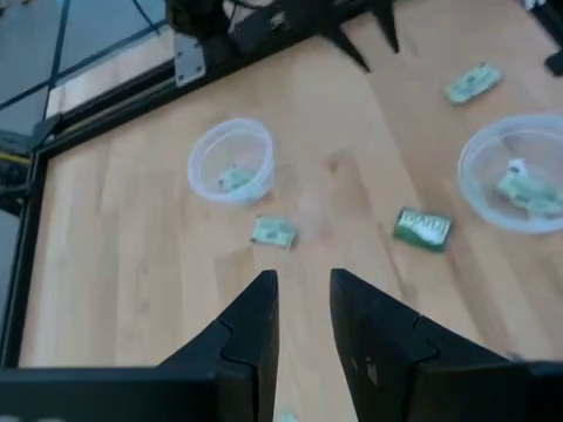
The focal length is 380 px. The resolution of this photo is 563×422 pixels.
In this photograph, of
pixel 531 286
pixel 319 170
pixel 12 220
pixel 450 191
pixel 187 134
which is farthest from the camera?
pixel 12 220

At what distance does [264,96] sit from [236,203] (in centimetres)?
16.5

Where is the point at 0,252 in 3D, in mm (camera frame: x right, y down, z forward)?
(-1553, 230, 2012)

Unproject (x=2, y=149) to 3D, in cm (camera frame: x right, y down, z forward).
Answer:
(-107.4, -23.8, 140.8)

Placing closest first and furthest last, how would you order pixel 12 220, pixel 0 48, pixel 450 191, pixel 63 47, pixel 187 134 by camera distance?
pixel 450 191 → pixel 187 134 → pixel 12 220 → pixel 63 47 → pixel 0 48

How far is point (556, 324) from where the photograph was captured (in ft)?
1.012

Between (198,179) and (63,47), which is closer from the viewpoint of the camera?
(198,179)

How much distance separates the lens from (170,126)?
572 mm

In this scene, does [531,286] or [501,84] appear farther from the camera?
[501,84]

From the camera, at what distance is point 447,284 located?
0.348 metres

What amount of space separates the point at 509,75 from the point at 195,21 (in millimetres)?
388

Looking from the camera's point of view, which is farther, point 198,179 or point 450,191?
point 198,179

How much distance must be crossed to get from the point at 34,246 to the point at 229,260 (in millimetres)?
344

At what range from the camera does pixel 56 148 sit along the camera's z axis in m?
0.634

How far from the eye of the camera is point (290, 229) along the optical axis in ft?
1.393

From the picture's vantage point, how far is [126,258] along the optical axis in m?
0.493

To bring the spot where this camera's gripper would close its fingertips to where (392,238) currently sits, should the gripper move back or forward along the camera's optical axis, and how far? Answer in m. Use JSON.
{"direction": "forward", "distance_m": 0.274}

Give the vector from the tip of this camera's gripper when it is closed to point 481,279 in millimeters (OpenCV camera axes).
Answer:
(171, 41, 231)

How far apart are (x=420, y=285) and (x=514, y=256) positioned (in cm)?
8.3

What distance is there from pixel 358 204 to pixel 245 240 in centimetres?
13.4

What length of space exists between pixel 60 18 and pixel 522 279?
3.754m

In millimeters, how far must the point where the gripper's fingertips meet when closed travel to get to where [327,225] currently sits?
307

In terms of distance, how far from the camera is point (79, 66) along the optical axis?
2635 millimetres

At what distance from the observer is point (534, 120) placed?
33.3 centimetres

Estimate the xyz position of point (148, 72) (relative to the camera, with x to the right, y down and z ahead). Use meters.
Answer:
(-0.220, -0.229, 0.617)

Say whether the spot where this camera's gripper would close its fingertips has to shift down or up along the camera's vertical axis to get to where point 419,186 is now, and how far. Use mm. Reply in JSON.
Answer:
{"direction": "up", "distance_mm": 45}

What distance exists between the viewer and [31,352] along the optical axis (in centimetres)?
48.2
